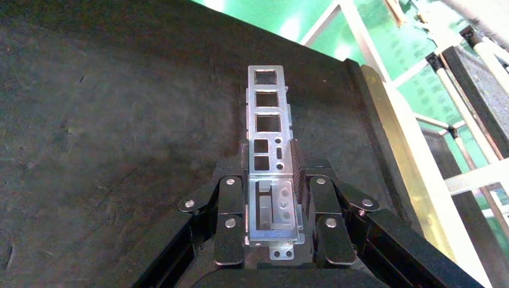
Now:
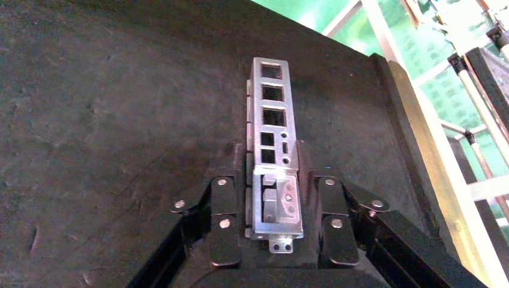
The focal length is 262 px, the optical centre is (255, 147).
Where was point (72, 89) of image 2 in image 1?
[46, 110]
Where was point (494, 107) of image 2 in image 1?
[470, 102]
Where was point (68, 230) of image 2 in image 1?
[44, 246]
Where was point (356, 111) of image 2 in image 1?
[329, 116]
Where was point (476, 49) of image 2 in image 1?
[451, 48]
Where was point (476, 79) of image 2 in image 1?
[453, 76]
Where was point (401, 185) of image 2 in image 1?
[374, 185]
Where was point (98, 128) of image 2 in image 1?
[72, 146]
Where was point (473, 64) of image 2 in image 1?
[449, 62]
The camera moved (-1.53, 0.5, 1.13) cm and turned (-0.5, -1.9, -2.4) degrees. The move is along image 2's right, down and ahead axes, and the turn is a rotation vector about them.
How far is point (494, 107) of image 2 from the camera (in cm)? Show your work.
In image 1: (470, 102)
Lens distortion: small
Corrected for the turn = (470, 102) rotated by (0.5, 1.9, 2.4) degrees = (487, 108)
Parallax in x = 487 − 494 = -7 px, too small to triangulate
Depth by eye ≈ 107.6 cm
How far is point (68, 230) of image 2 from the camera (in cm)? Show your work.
In image 1: (44, 246)
Lens distortion: small
Corrected for the turn = (44, 246) rotated by (0.5, 1.9, 2.4) degrees = (55, 232)
Parallax in x = 55 − 68 = -13 px
Pixels from centre = 55 − 255 = -200 px
Depth = (focal length × move right − pixels from centre × move ahead) ÷ parallax = (262 × (-1.53) − (-200) × 1.13) ÷ (-13) = (-400.86 − (-226)) ÷ (-13) = -174.86 ÷ (-13) = 13.5 cm
